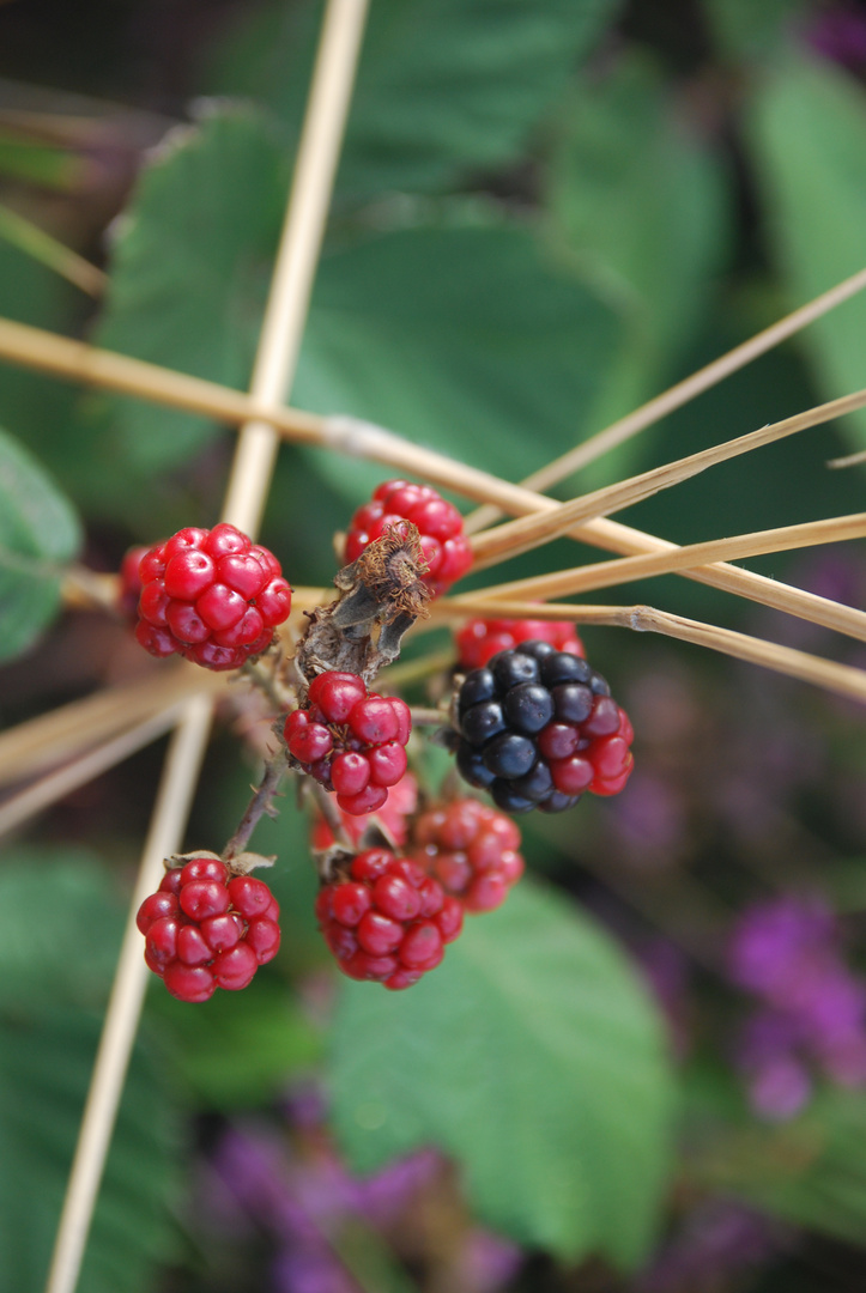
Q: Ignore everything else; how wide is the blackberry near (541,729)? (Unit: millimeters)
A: 18 mm
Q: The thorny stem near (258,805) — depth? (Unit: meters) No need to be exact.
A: 0.12 m
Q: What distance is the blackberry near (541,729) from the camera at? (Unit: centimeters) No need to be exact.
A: 13 cm
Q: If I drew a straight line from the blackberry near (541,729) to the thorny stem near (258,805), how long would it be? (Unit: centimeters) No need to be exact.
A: 3 cm
